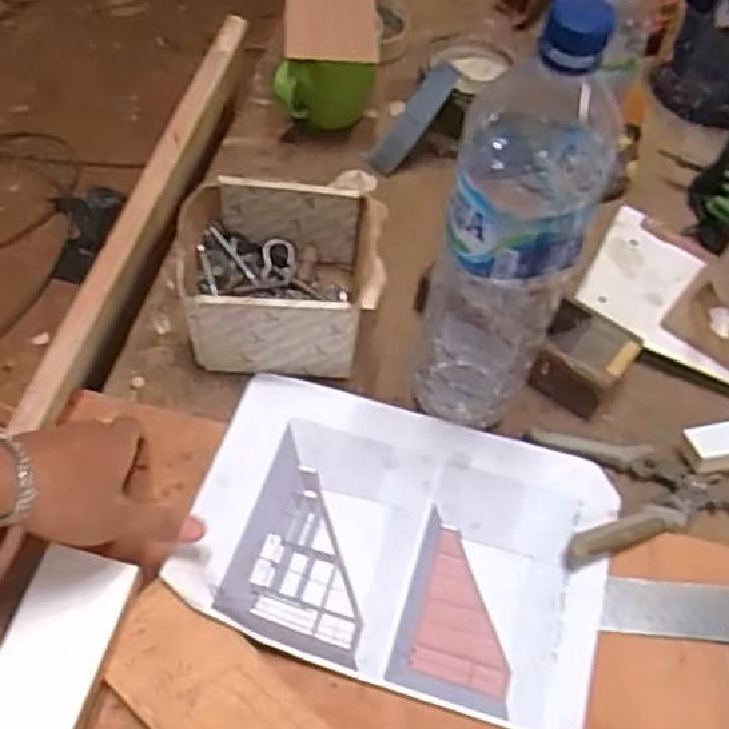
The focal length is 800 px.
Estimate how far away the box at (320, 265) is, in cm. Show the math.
Endpoints: (174, 278), (386, 278)
True size ≈ 16.8 cm
Size in the image = 386 - 174 = 212 px
Depth = focal length × true size / size in the image = 800 × 16.8 / 212 = 63.4 cm
